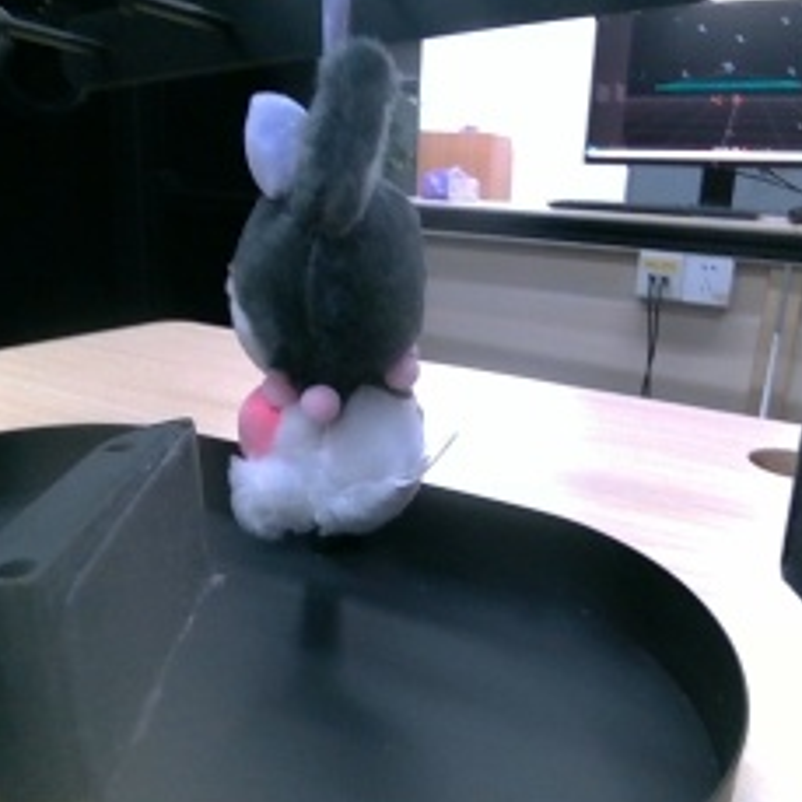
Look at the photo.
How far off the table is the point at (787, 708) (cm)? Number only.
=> 0.0
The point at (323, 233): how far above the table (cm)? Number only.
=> 12.3
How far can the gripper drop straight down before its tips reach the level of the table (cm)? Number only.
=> 9.9
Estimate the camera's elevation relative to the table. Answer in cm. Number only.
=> 13.8
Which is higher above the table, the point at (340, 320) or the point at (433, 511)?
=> point at (340, 320)
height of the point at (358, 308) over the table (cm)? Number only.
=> 10.5
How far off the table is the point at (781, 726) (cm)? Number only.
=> 0.0
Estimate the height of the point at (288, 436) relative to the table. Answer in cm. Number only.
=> 6.9
